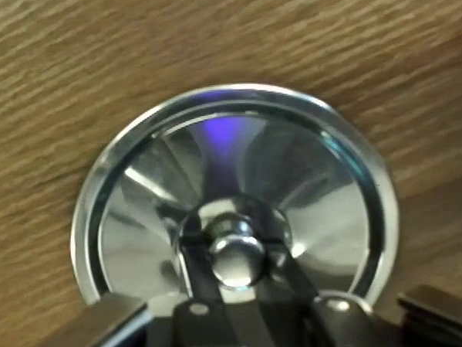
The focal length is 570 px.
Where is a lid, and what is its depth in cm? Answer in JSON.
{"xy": [251, 143], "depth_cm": 16.2}
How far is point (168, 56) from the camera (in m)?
0.158
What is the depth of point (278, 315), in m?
0.145
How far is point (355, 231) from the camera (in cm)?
17.1
